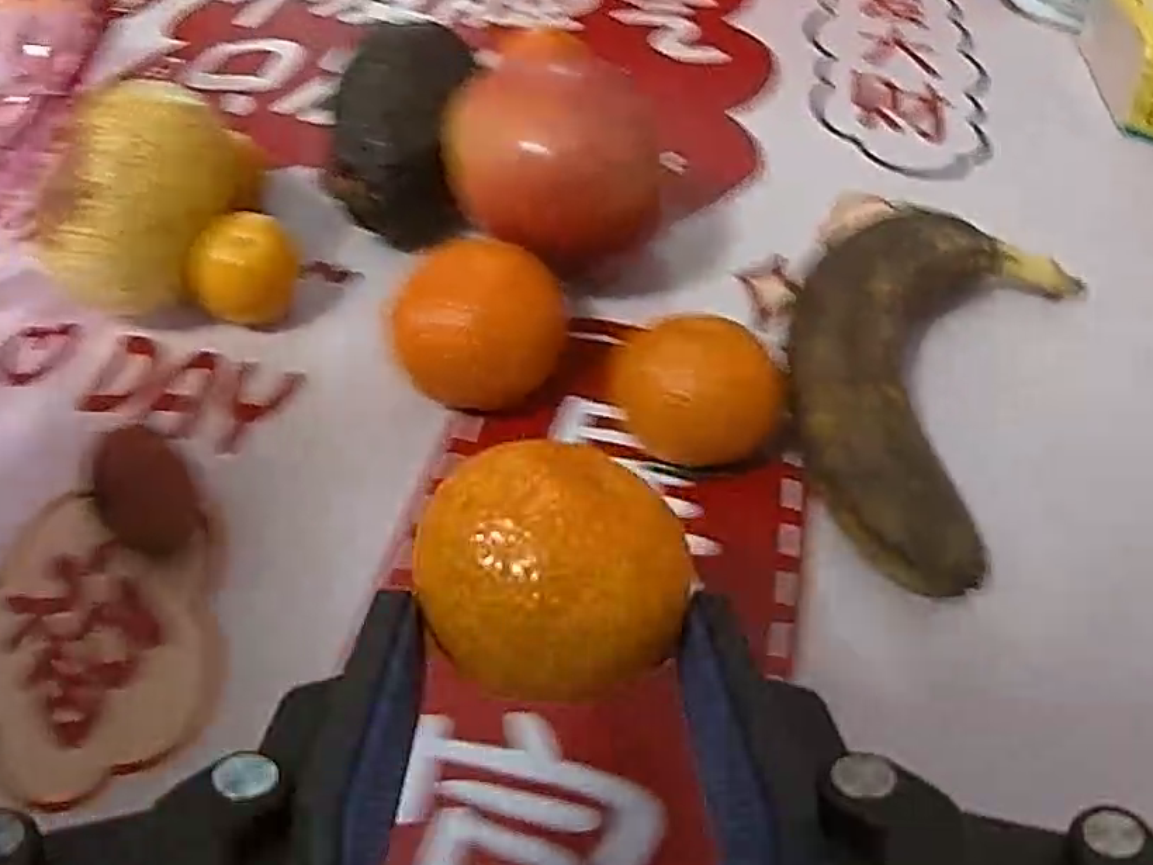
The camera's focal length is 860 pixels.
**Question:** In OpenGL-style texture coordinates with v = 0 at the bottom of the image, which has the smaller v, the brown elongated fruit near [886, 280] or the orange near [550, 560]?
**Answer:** the orange

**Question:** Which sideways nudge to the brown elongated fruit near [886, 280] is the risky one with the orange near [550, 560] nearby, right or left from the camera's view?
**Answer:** left

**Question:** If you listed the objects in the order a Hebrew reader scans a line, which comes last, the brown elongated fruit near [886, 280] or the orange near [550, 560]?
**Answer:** the orange

